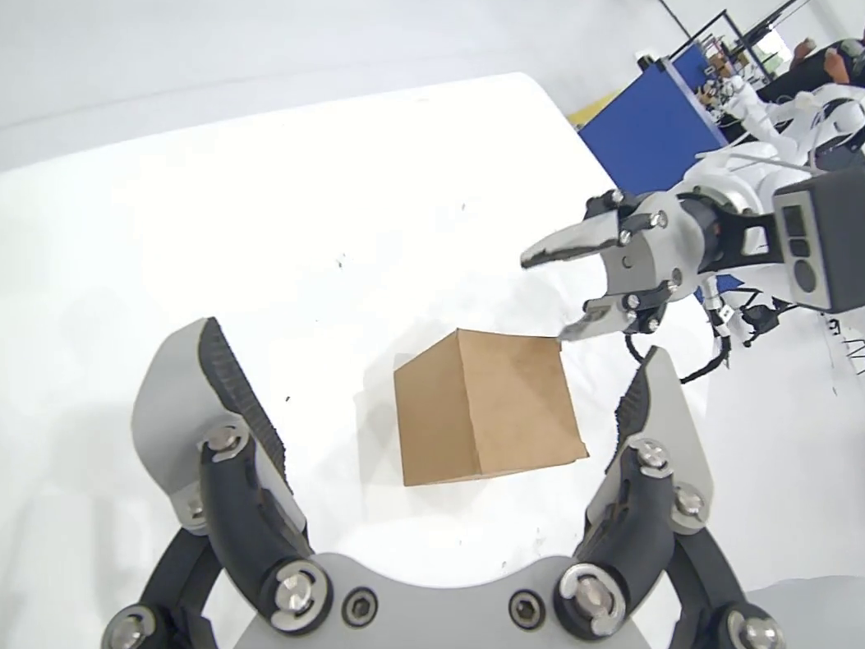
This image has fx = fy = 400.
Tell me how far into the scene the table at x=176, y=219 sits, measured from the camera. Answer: 0.239 m
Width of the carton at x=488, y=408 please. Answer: 0.083 m
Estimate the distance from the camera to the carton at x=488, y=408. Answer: 0.221 m
